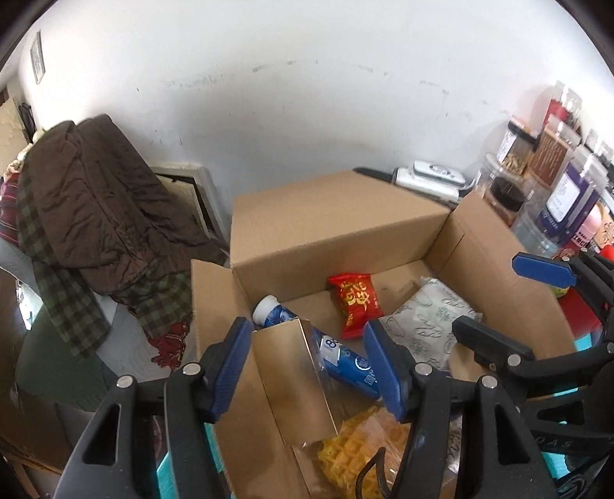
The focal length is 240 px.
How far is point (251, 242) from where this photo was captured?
0.695ft

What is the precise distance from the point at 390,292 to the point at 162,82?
698 millimetres

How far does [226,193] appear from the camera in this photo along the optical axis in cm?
67.9

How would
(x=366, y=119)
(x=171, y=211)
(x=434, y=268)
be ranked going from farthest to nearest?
(x=171, y=211), (x=366, y=119), (x=434, y=268)

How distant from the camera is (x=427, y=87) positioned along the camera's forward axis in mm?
288

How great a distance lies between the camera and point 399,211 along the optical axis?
23.1cm

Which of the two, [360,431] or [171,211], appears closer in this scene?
[360,431]

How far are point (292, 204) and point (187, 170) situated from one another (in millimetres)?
517

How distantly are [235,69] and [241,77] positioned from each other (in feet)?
0.07

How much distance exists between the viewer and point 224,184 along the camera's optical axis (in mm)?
652

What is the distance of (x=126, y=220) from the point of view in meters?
0.46

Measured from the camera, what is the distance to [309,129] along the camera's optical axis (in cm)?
44.0

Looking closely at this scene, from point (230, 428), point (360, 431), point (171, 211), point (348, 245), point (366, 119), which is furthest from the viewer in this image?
point (171, 211)

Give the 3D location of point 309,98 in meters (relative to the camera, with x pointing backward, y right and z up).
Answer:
(-0.386, 0.005, 0.283)

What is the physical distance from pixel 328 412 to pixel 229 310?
102 millimetres

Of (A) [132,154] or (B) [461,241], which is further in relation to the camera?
(A) [132,154]

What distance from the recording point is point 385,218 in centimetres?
22.0

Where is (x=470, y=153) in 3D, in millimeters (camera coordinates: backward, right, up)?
(-334, 295, 178)

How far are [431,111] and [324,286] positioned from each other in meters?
0.34

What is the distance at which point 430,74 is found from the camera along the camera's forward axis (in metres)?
0.27

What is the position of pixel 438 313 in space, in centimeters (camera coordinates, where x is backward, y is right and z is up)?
(-19.6, 12.5, -5.9)

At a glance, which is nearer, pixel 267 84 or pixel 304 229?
pixel 304 229

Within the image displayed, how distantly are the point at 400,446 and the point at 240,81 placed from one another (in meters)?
0.60
